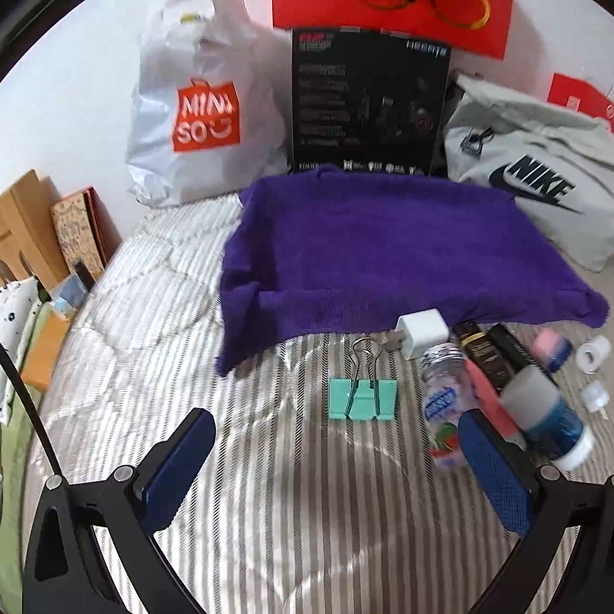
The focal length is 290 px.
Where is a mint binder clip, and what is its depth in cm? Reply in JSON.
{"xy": [362, 398], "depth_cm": 18.2}
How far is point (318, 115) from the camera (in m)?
0.320
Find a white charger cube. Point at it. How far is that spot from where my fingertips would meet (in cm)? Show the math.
Where the fingertips would meet: pixel (336, 403), depth ≈ 13.1 cm
White charger cube: pixel (422, 331), depth ≈ 19.6 cm
Ahead = object depth − fingertip depth = 19.6 − 13.1 = 6.5 cm
Right of the fingertips ≈ 6.0 cm
Down from the fingertips ≈ -3.2 cm
Total distance = √(ahead² + right² + down²) = √(6.5² + 6.0² + (-3.2)²) = 9.4 cm
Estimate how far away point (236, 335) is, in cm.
17.7
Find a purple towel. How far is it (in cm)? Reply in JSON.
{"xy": [389, 250], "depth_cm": 28.1}
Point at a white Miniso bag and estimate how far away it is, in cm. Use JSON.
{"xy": [200, 108], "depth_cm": 23.2}
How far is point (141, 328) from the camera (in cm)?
22.6
